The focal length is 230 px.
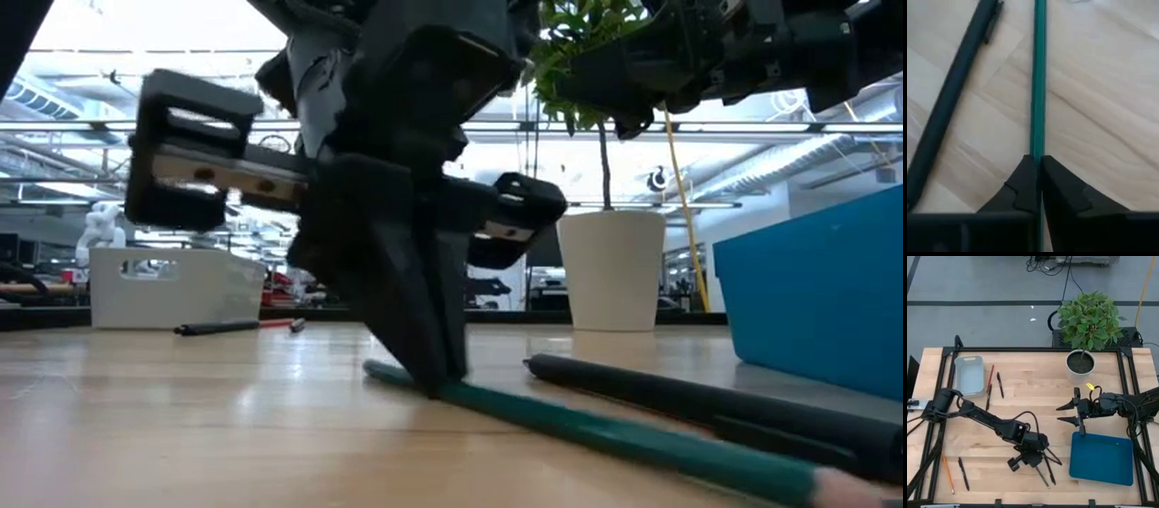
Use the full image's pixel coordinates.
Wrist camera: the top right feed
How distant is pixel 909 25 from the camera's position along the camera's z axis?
4.30 inches

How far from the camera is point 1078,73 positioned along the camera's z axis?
0.115m

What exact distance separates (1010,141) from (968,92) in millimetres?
30

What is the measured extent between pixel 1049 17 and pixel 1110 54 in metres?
0.037

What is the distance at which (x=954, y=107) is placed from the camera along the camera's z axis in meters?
0.100

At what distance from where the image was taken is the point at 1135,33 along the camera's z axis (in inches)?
4.93

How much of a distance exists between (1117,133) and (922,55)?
10.2 cm

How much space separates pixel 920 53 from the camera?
10.7 cm

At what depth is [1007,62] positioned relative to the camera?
0.109 meters

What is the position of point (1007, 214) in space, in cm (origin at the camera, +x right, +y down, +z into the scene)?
(-0.4, 1.4, 3.5)

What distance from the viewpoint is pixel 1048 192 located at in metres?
0.085

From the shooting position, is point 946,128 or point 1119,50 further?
point 1119,50

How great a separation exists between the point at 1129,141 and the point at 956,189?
0.083 meters

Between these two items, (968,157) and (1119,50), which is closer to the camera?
(968,157)

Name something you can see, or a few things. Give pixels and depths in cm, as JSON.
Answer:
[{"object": "black pen", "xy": [943, 105], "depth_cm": 9.9}, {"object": "green pencil", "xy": [1038, 78], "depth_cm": 10.7}]

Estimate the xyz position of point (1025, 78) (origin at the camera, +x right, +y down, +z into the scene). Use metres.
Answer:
(-0.004, -0.023, 0.108)

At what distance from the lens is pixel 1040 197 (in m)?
0.095
